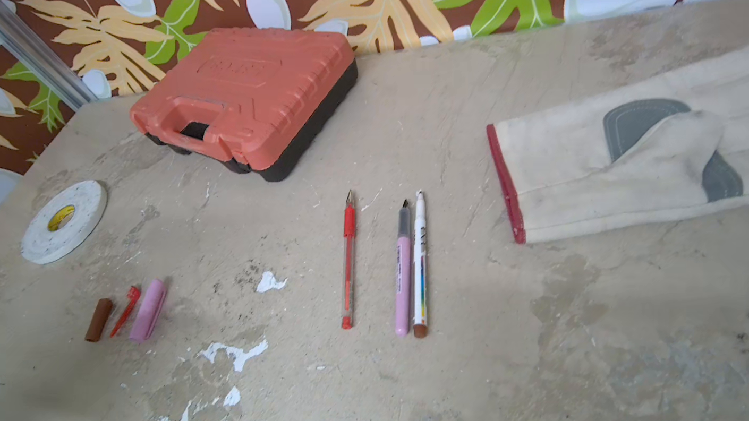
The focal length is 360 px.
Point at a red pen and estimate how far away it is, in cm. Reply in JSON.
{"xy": [349, 204], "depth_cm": 35.0}
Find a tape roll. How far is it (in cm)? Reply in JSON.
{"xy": [59, 228], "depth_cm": 48.7}
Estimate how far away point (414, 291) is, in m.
0.282
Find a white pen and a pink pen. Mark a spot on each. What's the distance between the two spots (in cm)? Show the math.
White pen: at (420, 321), depth ≈ 26.8 cm
Pink pen: at (402, 294), depth ≈ 28.5 cm
Difference in the image plane ≈ 2.0 cm
Depth difference = 28.5 − 26.8 = 1.7 cm
Straight-line distance = √(difference in the image plane² + depth difference²) = √(2.0² + 1.7²) = 2.6 cm
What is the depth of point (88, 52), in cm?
63.7
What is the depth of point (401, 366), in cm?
26.6
